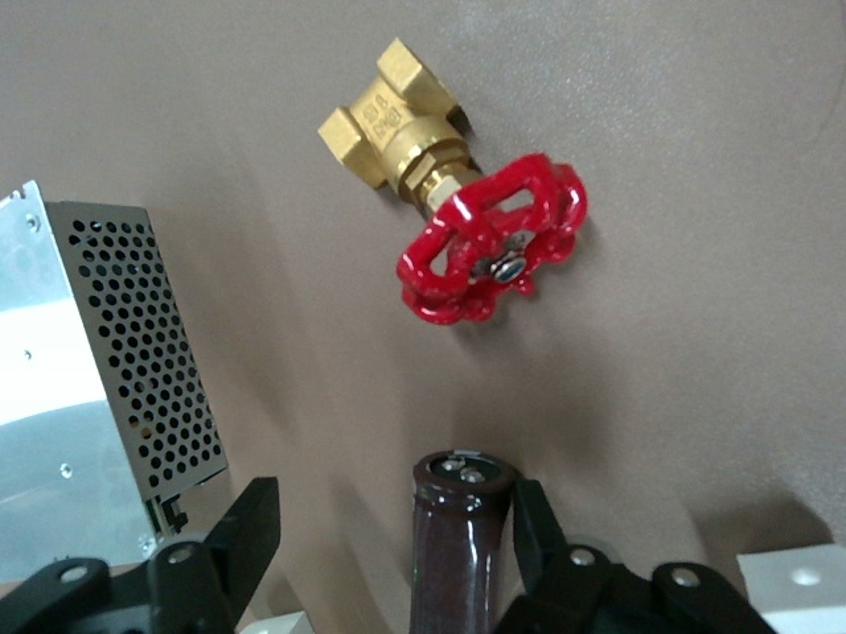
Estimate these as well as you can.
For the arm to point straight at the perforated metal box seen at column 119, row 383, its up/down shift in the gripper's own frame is 41mm up.
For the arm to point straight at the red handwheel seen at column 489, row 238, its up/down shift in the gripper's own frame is 85mm up.
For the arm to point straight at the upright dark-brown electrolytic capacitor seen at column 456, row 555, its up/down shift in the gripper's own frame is 1mm down.
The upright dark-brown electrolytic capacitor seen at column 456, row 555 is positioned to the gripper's right.
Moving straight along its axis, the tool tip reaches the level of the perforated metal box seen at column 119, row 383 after 9mm.
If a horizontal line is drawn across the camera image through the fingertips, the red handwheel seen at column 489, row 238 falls above it.
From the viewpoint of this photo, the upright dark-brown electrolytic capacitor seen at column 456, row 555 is 143mm away.
